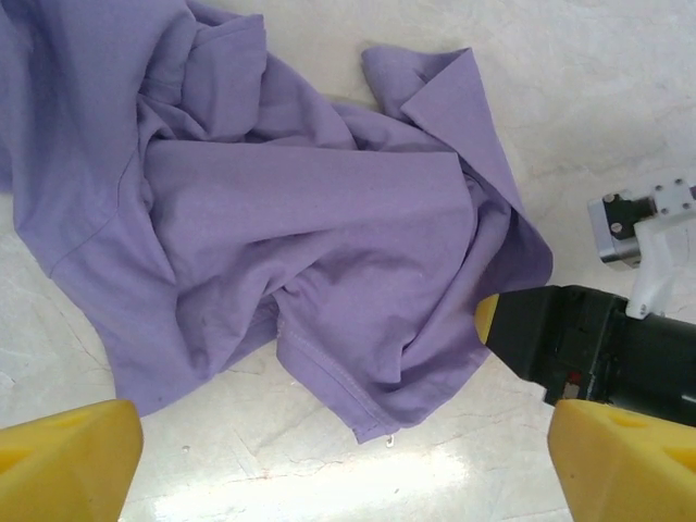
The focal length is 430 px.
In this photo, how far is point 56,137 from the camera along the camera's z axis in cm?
22.8

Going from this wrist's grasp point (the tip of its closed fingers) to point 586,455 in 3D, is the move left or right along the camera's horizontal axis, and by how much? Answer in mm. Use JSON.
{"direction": "right", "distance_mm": 46}

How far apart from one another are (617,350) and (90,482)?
235mm

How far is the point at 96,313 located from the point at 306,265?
12.0 centimetres

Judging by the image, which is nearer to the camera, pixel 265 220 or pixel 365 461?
pixel 265 220

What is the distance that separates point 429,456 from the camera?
0.305m

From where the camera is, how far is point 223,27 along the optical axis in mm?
260

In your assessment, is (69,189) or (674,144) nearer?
(69,189)

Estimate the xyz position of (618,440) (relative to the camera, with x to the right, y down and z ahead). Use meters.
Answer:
(0.047, 0.030, 0.072)

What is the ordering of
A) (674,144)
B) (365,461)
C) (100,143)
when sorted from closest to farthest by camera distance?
(100,143), (365,461), (674,144)

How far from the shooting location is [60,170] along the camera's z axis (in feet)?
0.746

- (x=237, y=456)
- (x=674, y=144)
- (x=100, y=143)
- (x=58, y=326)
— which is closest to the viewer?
(x=100, y=143)

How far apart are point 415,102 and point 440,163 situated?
5.0 centimetres

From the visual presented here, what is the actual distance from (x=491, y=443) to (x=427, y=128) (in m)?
0.235

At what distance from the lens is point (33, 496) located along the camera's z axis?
0.063 metres

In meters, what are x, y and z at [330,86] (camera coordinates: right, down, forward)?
(-0.008, -0.125, 0.303)

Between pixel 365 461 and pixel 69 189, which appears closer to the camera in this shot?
pixel 69 189

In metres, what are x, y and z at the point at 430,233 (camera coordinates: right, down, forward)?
(0.059, -0.020, 0.288)

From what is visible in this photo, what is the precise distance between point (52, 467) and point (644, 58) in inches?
19.70

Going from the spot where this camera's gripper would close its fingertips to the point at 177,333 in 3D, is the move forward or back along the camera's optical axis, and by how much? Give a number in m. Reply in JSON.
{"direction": "forward", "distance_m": 0.143}

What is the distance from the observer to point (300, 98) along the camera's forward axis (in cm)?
27.7

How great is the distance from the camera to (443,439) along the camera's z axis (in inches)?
12.15

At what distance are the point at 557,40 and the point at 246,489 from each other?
423mm

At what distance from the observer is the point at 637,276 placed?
217mm

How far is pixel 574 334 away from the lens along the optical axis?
0.225m

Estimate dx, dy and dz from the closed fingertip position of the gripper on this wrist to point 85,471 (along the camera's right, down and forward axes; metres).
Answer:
(-0.046, 0.002, -0.018)

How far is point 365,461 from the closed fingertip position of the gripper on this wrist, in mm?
225
